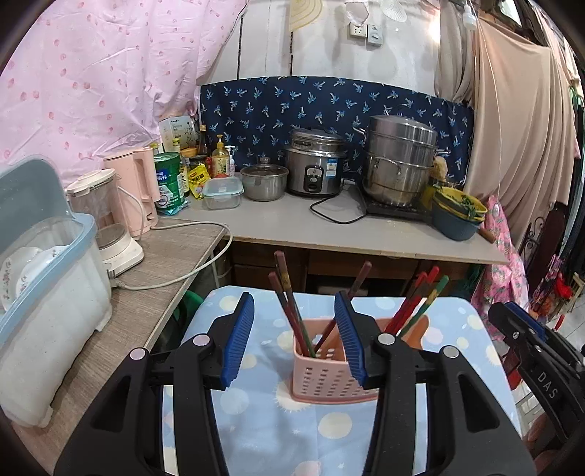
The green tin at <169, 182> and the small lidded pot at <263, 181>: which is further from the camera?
The small lidded pot, by depth.
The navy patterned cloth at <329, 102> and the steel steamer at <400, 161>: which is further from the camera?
The navy patterned cloth, by depth.
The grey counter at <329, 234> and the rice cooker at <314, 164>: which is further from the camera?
The rice cooker, by depth.
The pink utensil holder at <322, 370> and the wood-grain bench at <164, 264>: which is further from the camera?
The wood-grain bench, by depth.
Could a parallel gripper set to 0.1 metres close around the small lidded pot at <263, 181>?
no
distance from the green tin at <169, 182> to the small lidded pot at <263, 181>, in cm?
About 34.2 centimetres.
